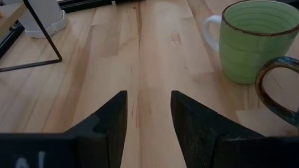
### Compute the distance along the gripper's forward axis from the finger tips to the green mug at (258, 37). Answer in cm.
11.2 centimeters ahead.

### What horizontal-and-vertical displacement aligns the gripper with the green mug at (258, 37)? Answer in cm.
The offset is 13.1 centimeters right and 1.9 centimeters up.

